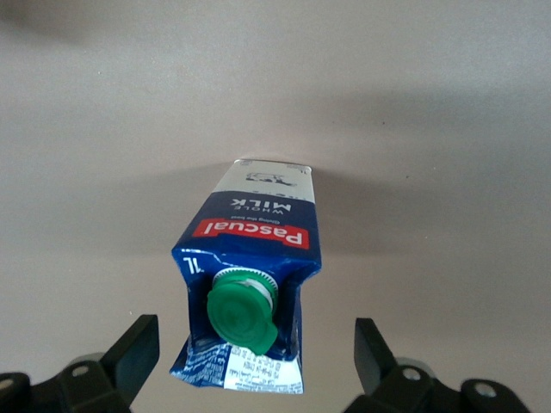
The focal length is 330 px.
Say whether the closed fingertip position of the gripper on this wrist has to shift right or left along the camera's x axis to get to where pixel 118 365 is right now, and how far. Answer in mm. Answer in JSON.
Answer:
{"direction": "left", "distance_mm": 45}

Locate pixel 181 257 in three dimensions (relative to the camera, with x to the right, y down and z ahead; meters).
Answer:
(-0.042, 0.021, 0.145)

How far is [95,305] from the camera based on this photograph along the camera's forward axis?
0.40m

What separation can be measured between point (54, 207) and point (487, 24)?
0.45 metres

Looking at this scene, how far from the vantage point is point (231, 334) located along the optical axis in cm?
14.1

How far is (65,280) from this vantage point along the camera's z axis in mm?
385

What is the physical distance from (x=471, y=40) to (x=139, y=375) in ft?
1.12

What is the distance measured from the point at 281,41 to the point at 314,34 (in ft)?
0.10

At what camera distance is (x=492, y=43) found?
0.28 m

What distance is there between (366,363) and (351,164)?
0.734 feet

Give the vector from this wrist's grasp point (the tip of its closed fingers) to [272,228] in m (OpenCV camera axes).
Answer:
(0.007, -0.053, 0.005)

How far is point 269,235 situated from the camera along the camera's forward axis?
161 mm

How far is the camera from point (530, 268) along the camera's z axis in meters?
0.35

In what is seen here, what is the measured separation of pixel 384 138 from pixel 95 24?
0.916ft

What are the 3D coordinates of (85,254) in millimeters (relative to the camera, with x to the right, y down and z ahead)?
(-216, 49, 372)

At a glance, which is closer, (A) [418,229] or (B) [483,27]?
(B) [483,27]

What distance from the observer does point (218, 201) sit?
0.653ft

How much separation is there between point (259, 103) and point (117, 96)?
0.440 feet

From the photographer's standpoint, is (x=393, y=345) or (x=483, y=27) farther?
(x=393, y=345)

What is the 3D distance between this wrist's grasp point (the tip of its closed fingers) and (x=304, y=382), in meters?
0.31

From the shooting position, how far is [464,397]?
0.10 m

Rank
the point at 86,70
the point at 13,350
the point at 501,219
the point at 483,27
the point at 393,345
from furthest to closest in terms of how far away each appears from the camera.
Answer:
the point at 13,350 > the point at 393,345 > the point at 501,219 > the point at 86,70 > the point at 483,27

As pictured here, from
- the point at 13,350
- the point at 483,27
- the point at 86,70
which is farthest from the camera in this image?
the point at 13,350

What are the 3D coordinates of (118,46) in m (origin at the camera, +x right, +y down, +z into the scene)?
(-0.143, -0.147, 0.296)

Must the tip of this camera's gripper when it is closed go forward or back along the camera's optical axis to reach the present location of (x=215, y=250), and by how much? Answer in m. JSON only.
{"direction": "back", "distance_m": 0.022}

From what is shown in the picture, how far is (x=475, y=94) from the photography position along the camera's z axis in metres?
0.30

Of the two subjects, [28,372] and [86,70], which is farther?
[28,372]
